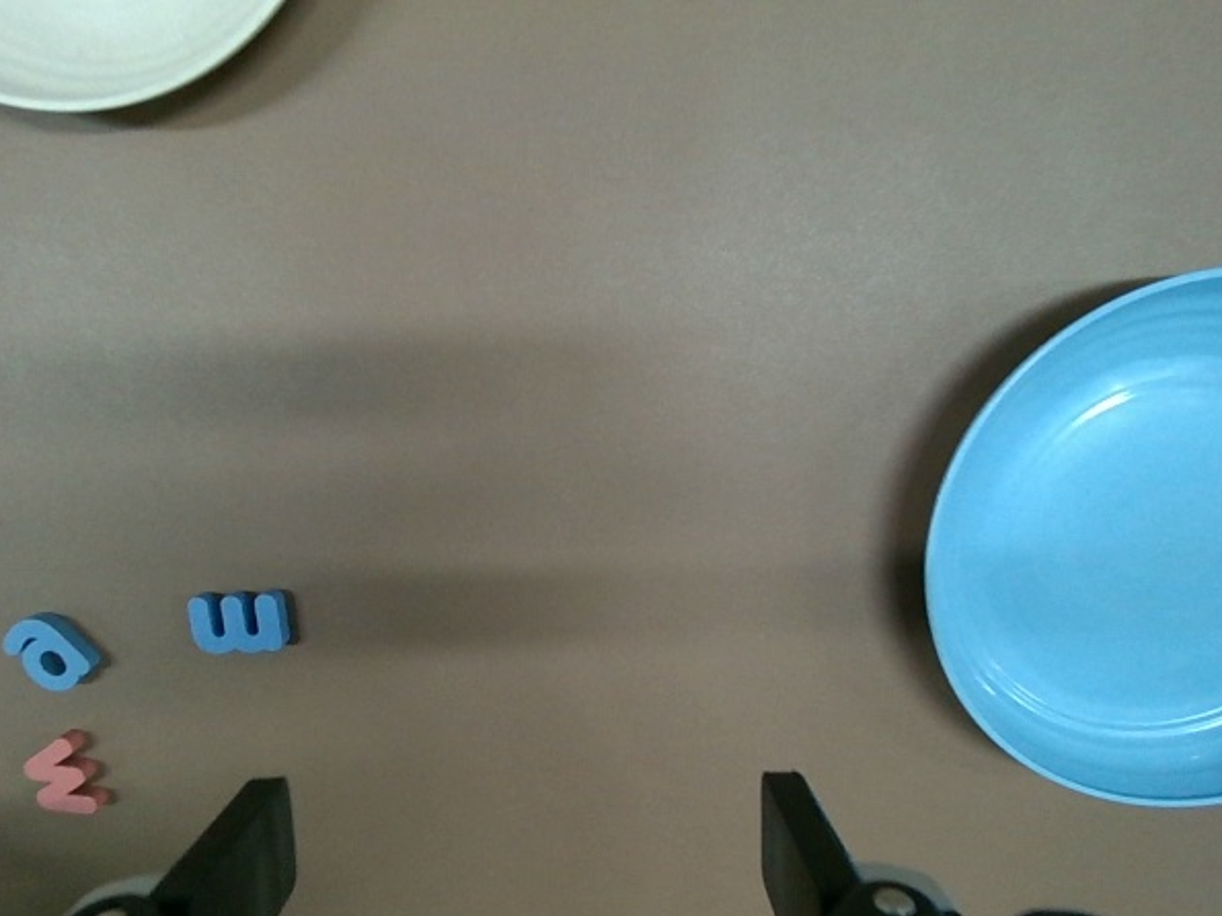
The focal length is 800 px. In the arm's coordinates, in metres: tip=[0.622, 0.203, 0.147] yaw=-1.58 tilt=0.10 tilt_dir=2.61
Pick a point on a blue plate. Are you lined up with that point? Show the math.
Blue plate: pixel (1081, 535)
Spot straight below the gripper: (569, 569)
Offset right in the picture ≈ 0.192 m
Offset up in the picture ≈ 0.015 m
Picture right, in the arm's axes = (cos(yaw), sin(yaw)) = (cos(-1.58), sin(-1.58)) = (-0.009, -1.000)
Picture up, in the arm's axes = (-sin(yaw), cos(yaw)) = (1.000, -0.009)
Move = offset right × picture right + offset up × picture up = 0.192 × (-0.009, -1.000) + 0.015 × (1.000, -0.009) = (0.013, -0.192) m
Goal = tip + move = (0.622, 0.203) + (0.013, -0.192) = (0.635, 0.011) m
Distance to move = √(0.013² + (-0.192)²) = 0.192 m
Lined up (within 0.02 m)? 0.192 ≥ 0.02, so no
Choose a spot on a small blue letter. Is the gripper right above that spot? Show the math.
Small blue letter: pixel (241, 621)
Spot straight below the gripper: (569, 569)
Offset right in the picture ≈ -0.130 m
Offset up in the picture ≈ -0.019 m
Picture right, in the arm's axes = (cos(yaw), sin(yaw)) = (cos(-1.58), sin(-1.58)) = (-0.009, -1.000)
Picture up, in the arm's axes = (-sin(yaw), cos(yaw)) = (1.000, -0.009)
Move = offset right × picture right + offset up × picture up = -0.130 × (-0.009, -1.000) + (-0.019) × (1.000, -0.009) = (-0.018, 0.130) m
Goal = tip + move = (0.622, 0.203) + (-0.018, 0.130) = (0.604, 0.333) m
Distance to move = √((-0.018)² + 0.130²) = 0.131 m
Lined up (within 0.02 m)? 0.131 ≥ 0.02, so no
